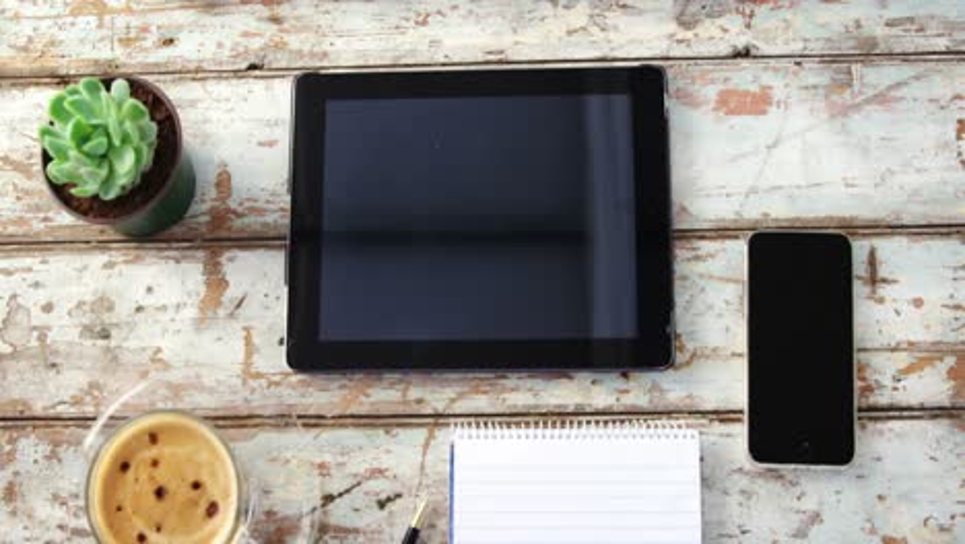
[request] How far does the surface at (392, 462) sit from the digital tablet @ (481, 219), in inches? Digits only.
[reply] 6.4
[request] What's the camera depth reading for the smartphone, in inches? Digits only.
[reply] 37.4
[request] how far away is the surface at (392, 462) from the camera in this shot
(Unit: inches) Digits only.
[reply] 38.0
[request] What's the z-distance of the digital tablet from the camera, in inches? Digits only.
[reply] 37.5
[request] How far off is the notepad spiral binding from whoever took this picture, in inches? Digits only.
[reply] 37.6
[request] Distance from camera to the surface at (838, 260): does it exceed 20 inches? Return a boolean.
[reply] True
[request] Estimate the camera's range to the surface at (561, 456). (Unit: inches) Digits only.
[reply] 37.3
